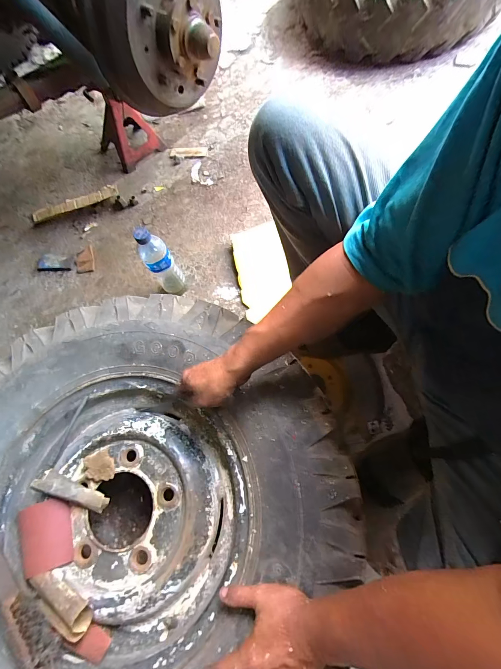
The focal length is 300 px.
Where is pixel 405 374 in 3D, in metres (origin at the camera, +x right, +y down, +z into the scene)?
(0.278, 0.073, 0.537)

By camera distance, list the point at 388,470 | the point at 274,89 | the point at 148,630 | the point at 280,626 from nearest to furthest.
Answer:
the point at 280,626, the point at 148,630, the point at 388,470, the point at 274,89

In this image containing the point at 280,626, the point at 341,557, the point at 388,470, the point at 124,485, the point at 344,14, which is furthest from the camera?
the point at 344,14

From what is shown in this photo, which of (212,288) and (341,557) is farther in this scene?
(212,288)

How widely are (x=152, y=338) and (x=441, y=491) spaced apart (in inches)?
19.04

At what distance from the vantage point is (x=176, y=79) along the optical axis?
1.926 ft

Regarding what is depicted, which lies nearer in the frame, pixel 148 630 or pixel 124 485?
pixel 148 630

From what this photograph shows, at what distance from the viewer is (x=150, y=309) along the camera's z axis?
584 millimetres

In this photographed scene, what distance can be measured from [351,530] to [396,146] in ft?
3.928

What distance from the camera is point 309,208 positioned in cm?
40.1

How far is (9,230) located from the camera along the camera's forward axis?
96.6 centimetres

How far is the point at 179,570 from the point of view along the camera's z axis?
453 mm

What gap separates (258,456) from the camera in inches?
18.50

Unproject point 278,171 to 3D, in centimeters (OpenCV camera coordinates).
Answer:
(3.5, -20.1, 37.5)

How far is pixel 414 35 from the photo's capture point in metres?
0.779

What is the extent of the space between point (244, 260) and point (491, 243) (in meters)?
0.622

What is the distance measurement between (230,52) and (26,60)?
86.4 cm

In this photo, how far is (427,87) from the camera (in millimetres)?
909

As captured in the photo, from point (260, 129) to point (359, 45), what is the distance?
2.590 feet

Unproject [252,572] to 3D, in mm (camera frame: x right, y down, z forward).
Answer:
(4, 334, 420)

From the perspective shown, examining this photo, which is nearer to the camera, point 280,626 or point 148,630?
point 280,626

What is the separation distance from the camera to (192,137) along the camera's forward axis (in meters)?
1.025

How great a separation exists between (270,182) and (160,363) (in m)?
0.348
